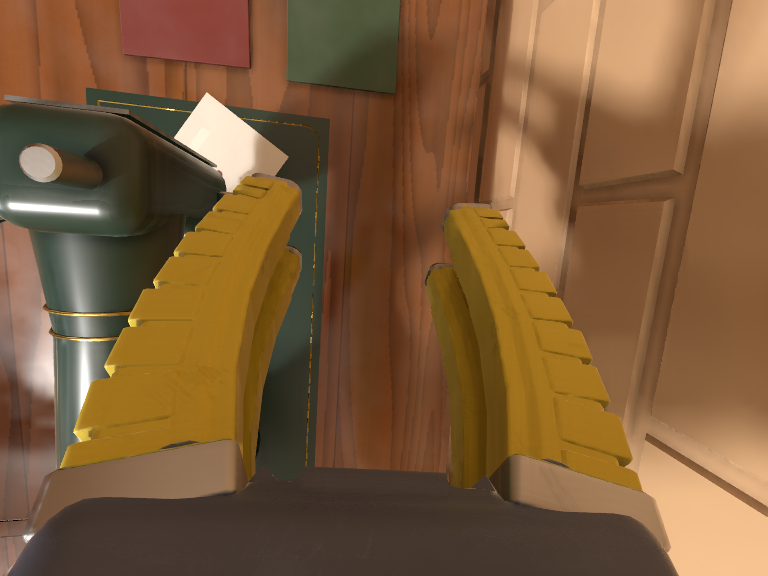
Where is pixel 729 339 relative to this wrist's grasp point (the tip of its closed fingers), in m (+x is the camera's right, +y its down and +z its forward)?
(0.164, 0.042, 0.015)

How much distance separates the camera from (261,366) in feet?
0.349

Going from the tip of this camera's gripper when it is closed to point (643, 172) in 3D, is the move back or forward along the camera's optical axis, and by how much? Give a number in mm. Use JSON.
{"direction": "forward", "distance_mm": 60}

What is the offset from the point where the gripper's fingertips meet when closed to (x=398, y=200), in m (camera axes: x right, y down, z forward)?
(0.019, -0.061, 0.170)

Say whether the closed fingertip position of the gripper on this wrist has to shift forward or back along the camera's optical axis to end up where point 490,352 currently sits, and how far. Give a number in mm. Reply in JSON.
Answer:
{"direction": "back", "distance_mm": 56}

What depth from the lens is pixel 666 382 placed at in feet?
0.618

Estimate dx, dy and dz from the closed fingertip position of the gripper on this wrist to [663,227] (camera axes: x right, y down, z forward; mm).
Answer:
(161, -15, 48)

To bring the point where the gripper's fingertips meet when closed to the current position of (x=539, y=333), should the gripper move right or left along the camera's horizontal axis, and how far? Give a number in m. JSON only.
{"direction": "right", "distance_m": 0.045}

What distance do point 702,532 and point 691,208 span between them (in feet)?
0.520

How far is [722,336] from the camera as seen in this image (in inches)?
6.44

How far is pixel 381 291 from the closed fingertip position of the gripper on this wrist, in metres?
0.182

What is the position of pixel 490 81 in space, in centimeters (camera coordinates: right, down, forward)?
(12.5, -24.2, 41.0)

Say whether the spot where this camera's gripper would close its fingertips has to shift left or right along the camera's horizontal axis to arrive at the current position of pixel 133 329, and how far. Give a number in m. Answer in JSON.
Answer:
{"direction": "left", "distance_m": 0.044}

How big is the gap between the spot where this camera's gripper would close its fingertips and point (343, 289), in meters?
0.178

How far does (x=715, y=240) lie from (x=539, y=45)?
9.58 inches

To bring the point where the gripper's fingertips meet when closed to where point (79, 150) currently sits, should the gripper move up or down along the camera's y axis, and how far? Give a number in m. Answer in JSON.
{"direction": "up", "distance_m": 0.025}

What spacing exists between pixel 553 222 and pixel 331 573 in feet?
0.965

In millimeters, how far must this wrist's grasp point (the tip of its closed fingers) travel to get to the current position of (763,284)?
169

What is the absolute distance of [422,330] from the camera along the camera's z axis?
1.114 ft

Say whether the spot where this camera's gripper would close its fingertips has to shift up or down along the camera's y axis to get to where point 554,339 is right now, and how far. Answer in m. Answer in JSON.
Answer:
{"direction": "down", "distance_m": 0.031}
